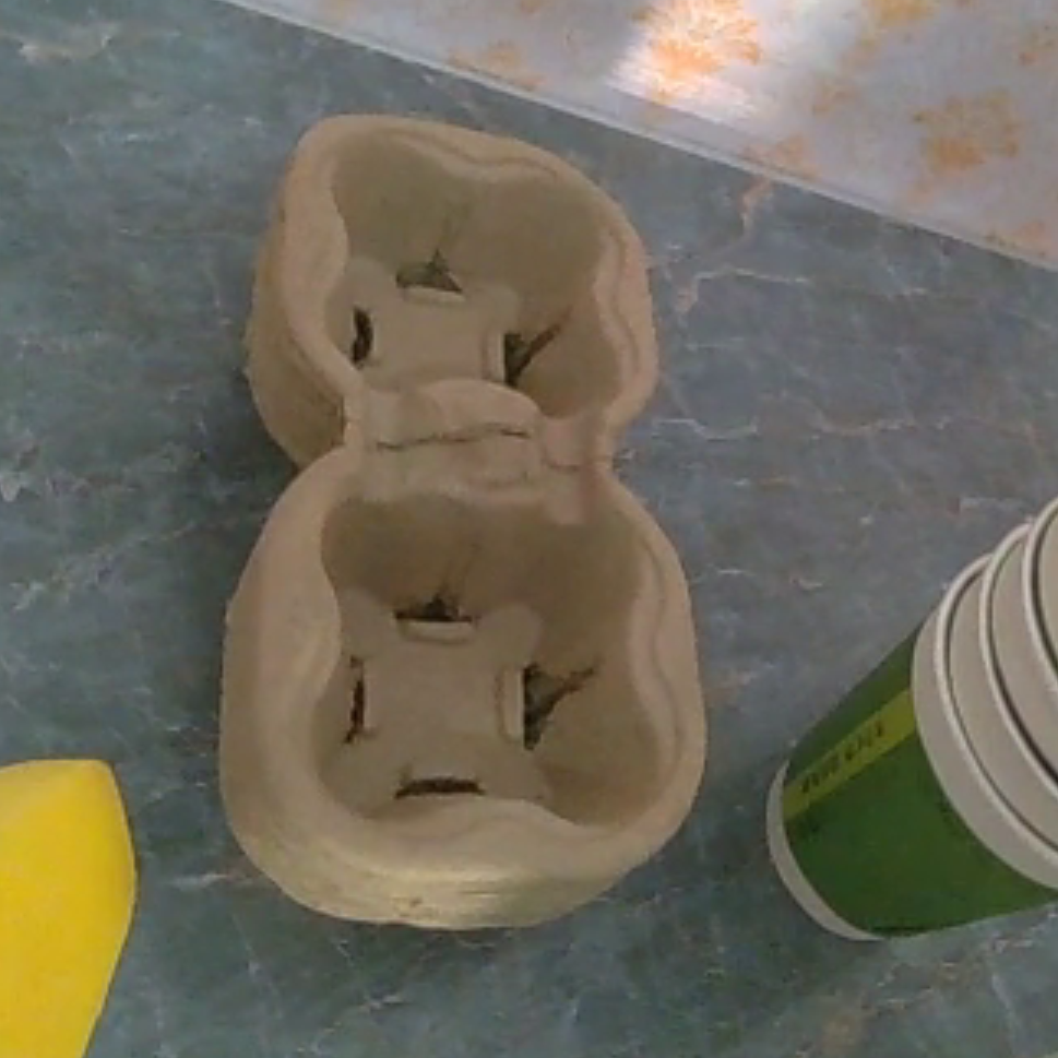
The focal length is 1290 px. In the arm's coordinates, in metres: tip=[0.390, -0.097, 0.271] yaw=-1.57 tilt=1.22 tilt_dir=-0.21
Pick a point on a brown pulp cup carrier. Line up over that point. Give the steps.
Brown pulp cup carrier: pixel (443, 538)
Going straight down, the gripper lands: below the picture
Error right in the picture: about 0.030 m
Error up in the picture: about 0.139 m
Picture right, in the arm's axes = (cos(yaw), sin(yaw)) = (cos(-1.57), sin(-1.57)) = (0.001, -1.000)
Picture up, in the arm's axes = (-sin(yaw), cos(yaw)) = (1.000, 0.001)
Move = error right * picture right + error up * picture up = 0.030 * (0.001, -1.000) + 0.139 * (1.000, 0.001) = (0.139, -0.030) m
Goal = tip + move = (0.390, -0.097) + (0.139, -0.030) = (0.529, -0.127) m
Distance to move = sqrt(0.139^2 + (-0.030)^2) = 0.142 m
Lined up already (within 0.02 m)? 0.142 >= 0.02, so no
